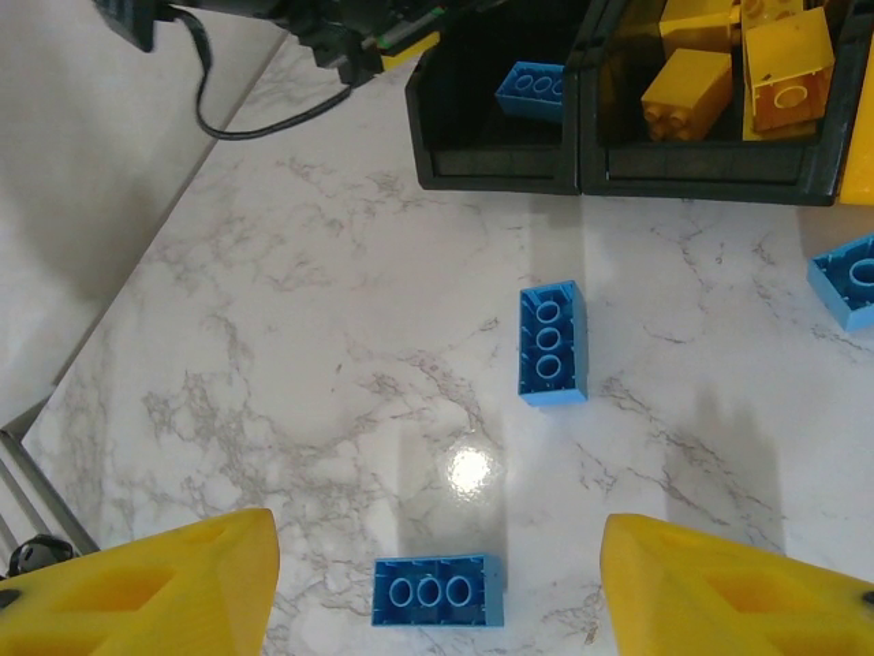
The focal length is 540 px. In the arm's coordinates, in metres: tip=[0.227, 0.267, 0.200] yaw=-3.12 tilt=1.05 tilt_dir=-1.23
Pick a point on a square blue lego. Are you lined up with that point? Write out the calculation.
Square blue lego: pixel (456, 591)
Going straight down, the gripper lands at: (646, 608)
Error right in the picture ≈ -0.082 m
Error up in the picture ≈ 0.008 m
Picture right, in the arm's axes = (cos(yaw), sin(yaw)) = (cos(-3.12), sin(-3.12)) = (-1.000, -0.022)
Picture up, in the arm's axes = (-sin(yaw), cos(yaw)) = (0.022, -1.000)
Move = error right × picture right + error up × picture up = -0.082 × (-1.000, -0.022) + 0.008 × (0.022, -1.000) = (0.082, -0.006) m
New position = tip + move = (0.227, 0.267) + (0.082, -0.006) = (0.309, 0.261) m
Length of the move = √(0.082² + (-0.006)²) = 0.082 m
Lined up (within 0.02 m)? 0.082 ≥ 0.02, so no
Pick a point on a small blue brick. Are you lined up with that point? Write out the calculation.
Small blue brick: pixel (529, 92)
Going straight down, the gripper lands at: (646, 608)
Error right in the picture ≈ -0.012 m
Error up in the picture ≈ 0.318 m
Picture right, in the arm's axes = (cos(yaw), sin(yaw)) = (cos(-3.12), sin(-3.12)) = (-1.000, -0.022)
Picture up, in the arm's axes = (-sin(yaw), cos(yaw)) = (0.022, -1.000)
Move = error right × picture right + error up × picture up = -0.012 × (-1.000, -0.022) + 0.318 × (0.022, -1.000) = (0.019, -0.318) m
New position = tip + move = (0.227, 0.267) + (0.019, -0.318) = (0.246, -0.051) m
Length of the move = √(0.019² + (-0.318)²) = 0.319 m
Lined up (within 0.02 m)? 0.319 ≥ 0.02, so no
